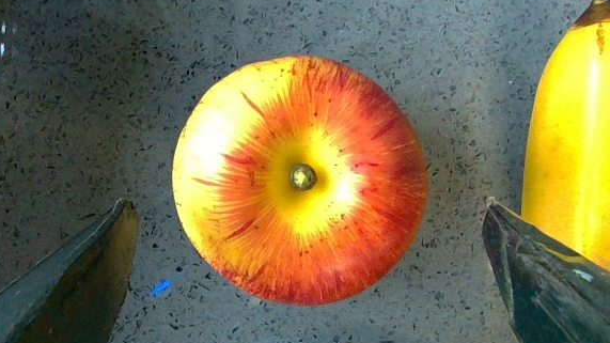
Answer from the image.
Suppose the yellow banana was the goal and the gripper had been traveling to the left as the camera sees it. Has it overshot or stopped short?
overshot
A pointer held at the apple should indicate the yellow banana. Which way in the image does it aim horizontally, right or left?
right
